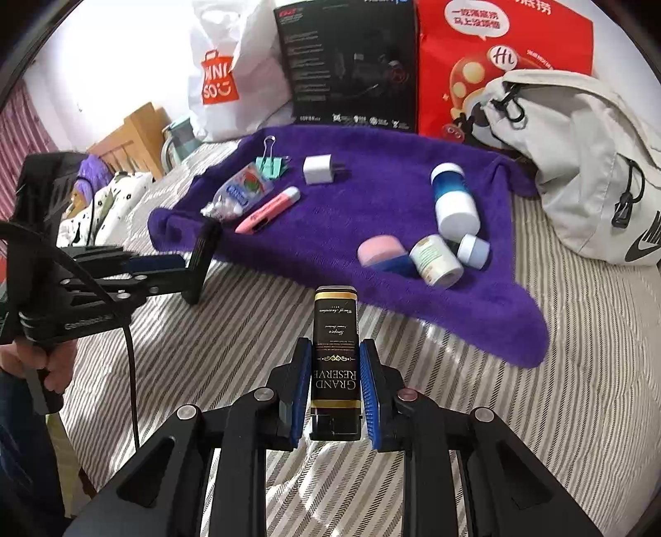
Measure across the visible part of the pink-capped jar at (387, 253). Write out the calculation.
True size ≈ 3.9 cm
Opposite edges: (358, 247), (410, 258)
Size in pixels = √((410 - 358)² + (258 - 247)²) = 53 px
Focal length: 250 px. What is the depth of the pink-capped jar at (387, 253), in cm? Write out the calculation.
Distance = focal length · true size / size in pixels = 250 · 3.9 / 53 = 18.4 cm
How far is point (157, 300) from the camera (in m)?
0.215
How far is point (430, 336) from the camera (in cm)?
16.3
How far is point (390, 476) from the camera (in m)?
0.116
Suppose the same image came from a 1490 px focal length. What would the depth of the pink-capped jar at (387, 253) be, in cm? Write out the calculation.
Distance = focal length · true size / size in pixels = 1490 · 3.9 / 53 = 109.6 cm
